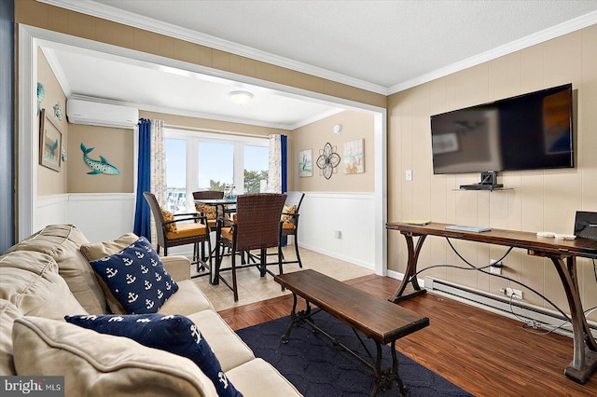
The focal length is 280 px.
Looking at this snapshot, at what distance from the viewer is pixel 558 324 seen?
2.29 m

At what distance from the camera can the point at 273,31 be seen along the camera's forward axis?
94.7 inches

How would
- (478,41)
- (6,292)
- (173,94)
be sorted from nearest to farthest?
(6,292)
(478,41)
(173,94)

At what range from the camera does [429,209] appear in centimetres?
328

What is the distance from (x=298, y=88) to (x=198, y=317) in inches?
96.1

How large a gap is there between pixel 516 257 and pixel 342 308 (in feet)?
6.38

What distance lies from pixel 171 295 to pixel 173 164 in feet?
12.0

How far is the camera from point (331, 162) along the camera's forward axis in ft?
16.1

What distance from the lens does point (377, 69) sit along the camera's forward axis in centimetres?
316

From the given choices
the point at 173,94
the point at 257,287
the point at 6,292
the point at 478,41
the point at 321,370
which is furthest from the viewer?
the point at 173,94

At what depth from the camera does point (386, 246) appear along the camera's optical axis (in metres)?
3.76

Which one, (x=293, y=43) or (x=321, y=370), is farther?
(x=293, y=43)

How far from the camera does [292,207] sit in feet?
14.0

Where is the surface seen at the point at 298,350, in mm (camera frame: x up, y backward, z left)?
(-1077, -2012, -3)

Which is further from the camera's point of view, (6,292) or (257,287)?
(257,287)

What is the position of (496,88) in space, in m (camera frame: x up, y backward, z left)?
(1.05, -2.72, -1.89)

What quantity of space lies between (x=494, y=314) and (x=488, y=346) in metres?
0.67

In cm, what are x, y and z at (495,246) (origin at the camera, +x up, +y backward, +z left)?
(-45, -269, -186)

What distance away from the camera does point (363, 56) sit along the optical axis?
112 inches

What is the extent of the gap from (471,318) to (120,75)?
4.44 metres

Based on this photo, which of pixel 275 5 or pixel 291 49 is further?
pixel 291 49

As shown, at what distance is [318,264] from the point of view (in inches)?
171

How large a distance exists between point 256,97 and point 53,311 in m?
3.68
